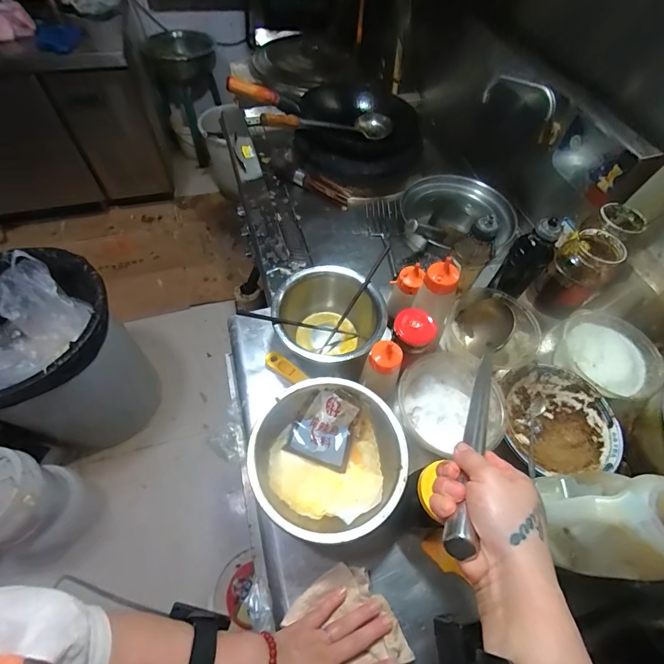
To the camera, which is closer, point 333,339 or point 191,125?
point 333,339

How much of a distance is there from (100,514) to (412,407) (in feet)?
4.078

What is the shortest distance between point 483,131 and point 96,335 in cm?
130.6

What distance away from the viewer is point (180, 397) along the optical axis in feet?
4.945

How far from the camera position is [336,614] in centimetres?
43.7

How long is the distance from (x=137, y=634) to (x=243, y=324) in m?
0.463

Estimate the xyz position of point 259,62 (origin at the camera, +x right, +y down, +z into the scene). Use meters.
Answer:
(-0.284, -1.046, 1.347)

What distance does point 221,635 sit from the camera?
368 millimetres

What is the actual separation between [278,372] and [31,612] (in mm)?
400

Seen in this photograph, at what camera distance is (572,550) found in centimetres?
39.1

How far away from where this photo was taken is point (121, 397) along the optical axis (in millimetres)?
1317

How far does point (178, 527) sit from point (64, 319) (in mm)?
797

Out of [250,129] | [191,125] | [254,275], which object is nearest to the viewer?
[250,129]

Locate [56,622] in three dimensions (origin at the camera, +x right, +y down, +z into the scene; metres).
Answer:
(-0.216, 0.227, 0.272)

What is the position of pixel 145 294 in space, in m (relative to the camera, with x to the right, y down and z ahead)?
(-0.904, -0.184, 1.675)

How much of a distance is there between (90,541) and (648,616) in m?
1.465

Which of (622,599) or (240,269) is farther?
(240,269)

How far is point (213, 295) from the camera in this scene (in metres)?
1.744

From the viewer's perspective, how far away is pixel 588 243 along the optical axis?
2.236 feet

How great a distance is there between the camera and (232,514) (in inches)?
49.09

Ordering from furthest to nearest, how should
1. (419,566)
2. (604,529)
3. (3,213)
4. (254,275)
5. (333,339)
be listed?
(3,213) > (254,275) > (333,339) > (419,566) > (604,529)

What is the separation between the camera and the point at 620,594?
1.536 feet

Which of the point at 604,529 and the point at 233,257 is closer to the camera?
the point at 604,529
